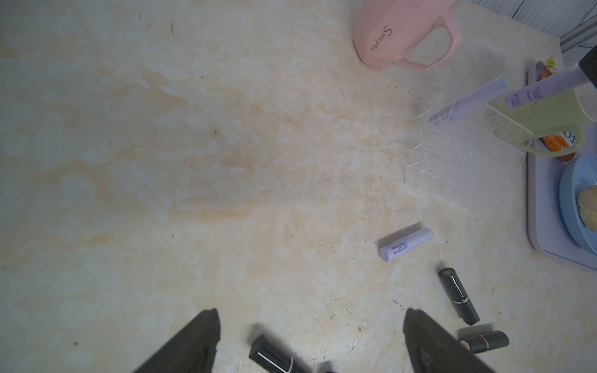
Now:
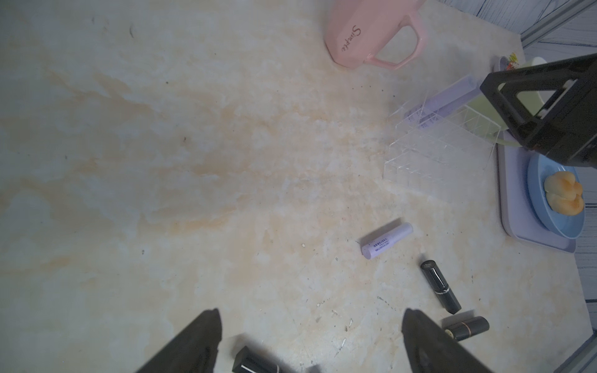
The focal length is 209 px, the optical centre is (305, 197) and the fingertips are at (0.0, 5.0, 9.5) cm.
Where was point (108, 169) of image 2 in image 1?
[145, 156]
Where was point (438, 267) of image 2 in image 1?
[457, 275]
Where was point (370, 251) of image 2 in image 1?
[388, 253]
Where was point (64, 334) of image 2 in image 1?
[101, 306]
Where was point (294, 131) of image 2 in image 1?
[319, 129]
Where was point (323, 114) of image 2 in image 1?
[348, 113]
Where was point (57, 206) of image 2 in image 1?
[101, 188]
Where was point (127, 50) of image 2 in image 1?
[167, 45]
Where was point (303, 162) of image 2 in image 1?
[326, 160]
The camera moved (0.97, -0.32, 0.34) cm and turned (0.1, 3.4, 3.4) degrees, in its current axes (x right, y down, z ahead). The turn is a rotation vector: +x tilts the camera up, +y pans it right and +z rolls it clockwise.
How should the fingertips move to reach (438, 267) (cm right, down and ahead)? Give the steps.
Match in image 1: (457, 275)
Lens distortion: small
Corrected for the turn = (457, 275) rotated by (-0.1, -3.4, -3.4) degrees = (443, 264)
Parallax in x = 443 − 438 = 5 px, too small to triangulate
Depth ≈ 28.8 cm
Right of the camera ≈ 18.3 cm
Down from the camera ≈ 8.9 cm
From the fingertips = (right, down, depth) − fingertips = (18.3, 8.9, 28.8) − (0.0, 5.0, 9.5) = (18.3, 3.9, 19.3) cm
If I closed now, would that point be between the fingertips? no
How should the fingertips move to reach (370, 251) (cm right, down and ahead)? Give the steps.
Match in image 1: (388, 253)
Lens distortion: small
Corrected for the turn = (388, 253) rotated by (-0.1, -3.4, -3.4) degrees = (377, 248)
Parallax in x = 377 − 370 = 7 px, too small to triangulate
Depth ≈ 24.9 cm
Right of the camera ≈ 7.7 cm
Down from the camera ≈ 6.0 cm
From the fingertips = (right, down, depth) − fingertips = (7.7, 6.0, 24.9) − (0.0, 5.0, 9.5) = (7.7, 1.0, 15.4) cm
If I closed now, would that point be between the fingertips? no
